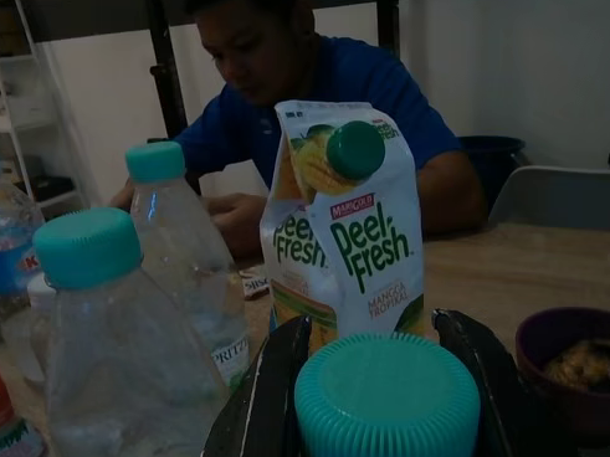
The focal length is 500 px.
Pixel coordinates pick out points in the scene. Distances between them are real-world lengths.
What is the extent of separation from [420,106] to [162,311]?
60.7cm

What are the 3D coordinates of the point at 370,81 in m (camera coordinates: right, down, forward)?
(0.099, -0.219, 0.751)

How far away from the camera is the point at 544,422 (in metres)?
0.07

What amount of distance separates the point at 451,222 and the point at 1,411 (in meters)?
0.51

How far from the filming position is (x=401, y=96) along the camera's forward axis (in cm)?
72.1

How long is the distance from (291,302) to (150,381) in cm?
13.2

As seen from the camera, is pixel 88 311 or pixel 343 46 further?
pixel 343 46

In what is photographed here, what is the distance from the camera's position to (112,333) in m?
0.17

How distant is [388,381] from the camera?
73mm

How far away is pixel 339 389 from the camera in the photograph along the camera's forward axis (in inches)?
2.86

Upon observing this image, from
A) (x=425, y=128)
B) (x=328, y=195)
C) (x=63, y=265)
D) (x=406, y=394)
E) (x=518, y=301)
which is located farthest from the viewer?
(x=425, y=128)

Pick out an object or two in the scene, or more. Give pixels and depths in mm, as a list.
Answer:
- person (291, 86): 802 mm
- teal cap (388, 429): 65 mm

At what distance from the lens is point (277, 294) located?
306mm

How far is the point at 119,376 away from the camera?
0.17 m

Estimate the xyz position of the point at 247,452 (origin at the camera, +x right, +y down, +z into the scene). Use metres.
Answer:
(-0.007, 0.029, 0.064)

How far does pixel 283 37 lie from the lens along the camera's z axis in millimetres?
752

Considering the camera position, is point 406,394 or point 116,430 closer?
point 406,394

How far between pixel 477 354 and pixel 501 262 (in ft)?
1.72
